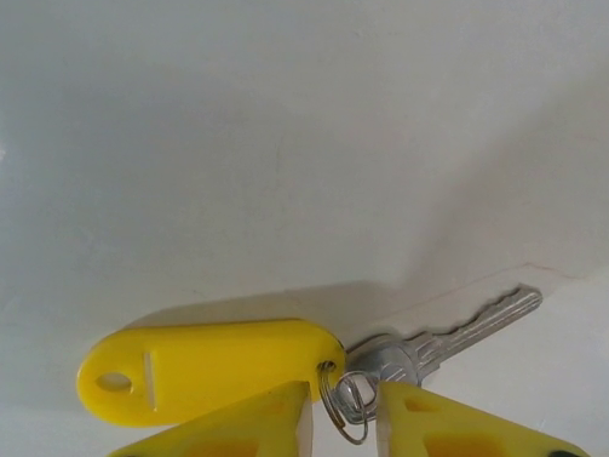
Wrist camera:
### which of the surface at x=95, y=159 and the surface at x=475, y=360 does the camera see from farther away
the surface at x=475, y=360

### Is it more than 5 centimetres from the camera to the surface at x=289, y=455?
yes

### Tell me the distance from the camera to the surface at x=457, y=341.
around 10.5 centimetres

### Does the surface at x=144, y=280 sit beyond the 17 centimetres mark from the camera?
no

